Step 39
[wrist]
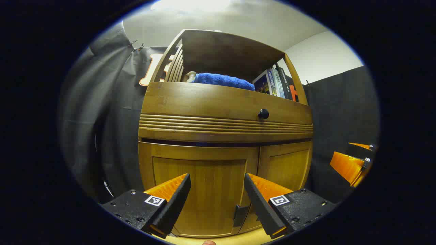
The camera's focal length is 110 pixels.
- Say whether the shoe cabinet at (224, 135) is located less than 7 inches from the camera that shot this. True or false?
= false
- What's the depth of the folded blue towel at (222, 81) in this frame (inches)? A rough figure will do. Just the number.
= 11
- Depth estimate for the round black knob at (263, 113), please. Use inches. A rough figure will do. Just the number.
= 9
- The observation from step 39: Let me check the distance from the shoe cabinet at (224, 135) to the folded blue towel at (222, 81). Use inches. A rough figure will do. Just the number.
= 7
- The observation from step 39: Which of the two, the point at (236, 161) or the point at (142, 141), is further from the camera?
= point at (236, 161)
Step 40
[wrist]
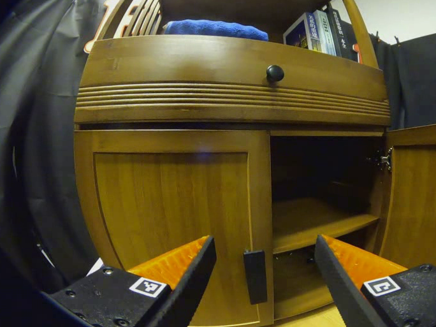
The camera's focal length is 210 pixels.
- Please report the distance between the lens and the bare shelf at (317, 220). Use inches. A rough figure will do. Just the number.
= 15
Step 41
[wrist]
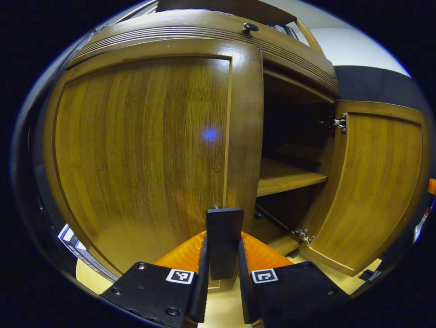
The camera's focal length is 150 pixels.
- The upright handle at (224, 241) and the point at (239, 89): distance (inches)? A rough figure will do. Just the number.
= 6
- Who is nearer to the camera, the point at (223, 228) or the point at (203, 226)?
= point at (223, 228)
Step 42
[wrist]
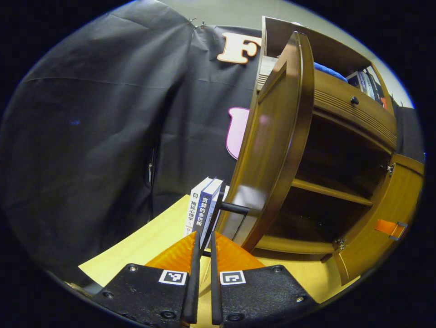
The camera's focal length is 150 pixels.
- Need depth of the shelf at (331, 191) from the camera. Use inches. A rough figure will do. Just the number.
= 12
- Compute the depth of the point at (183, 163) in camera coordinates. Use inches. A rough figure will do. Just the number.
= 29
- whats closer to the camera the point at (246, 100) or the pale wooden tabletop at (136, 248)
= pale wooden tabletop at (136, 248)
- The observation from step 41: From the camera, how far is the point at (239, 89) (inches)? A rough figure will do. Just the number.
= 4
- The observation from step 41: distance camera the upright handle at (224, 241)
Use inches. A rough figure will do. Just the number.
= 4
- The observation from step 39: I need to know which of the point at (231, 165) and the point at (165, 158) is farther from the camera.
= point at (231, 165)
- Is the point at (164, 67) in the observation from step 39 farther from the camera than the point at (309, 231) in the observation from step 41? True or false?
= false
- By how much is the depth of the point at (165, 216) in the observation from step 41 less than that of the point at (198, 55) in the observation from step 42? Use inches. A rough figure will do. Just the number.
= 18
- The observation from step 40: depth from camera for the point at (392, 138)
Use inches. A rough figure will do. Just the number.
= 11
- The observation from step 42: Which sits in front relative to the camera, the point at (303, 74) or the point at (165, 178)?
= point at (303, 74)
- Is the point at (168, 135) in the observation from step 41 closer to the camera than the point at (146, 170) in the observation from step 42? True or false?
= true
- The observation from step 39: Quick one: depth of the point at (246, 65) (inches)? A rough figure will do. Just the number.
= 23
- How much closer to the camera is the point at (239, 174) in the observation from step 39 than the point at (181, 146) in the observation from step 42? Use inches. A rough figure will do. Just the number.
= 19
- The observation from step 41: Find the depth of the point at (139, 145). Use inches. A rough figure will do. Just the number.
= 4
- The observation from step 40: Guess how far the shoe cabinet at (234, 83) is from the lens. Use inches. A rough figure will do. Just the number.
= 10
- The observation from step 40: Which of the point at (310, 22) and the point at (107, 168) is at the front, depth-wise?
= point at (107, 168)
